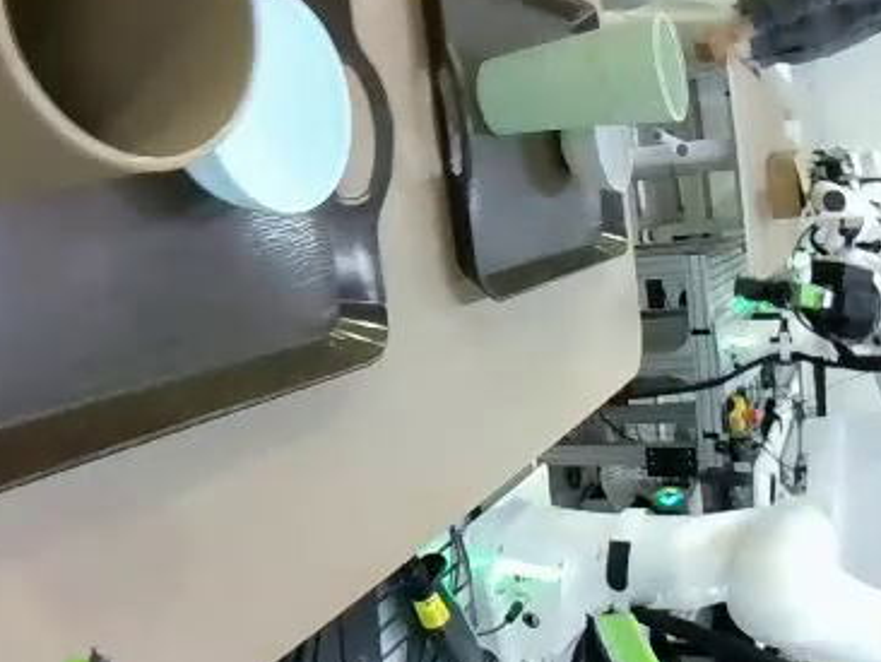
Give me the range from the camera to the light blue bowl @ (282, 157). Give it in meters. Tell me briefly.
The light blue bowl @ (282, 157) appears at a camera distance of 0.403 m.
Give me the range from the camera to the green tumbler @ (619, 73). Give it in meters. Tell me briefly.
The green tumbler @ (619, 73) appears at a camera distance of 0.625 m.
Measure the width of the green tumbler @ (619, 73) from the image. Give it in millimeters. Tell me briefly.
The width across the green tumbler @ (619, 73) works out to 73 mm.
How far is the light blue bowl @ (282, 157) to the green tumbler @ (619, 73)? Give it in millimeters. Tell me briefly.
Straight-line distance, the light blue bowl @ (282, 157) to the green tumbler @ (619, 73): 330 mm.
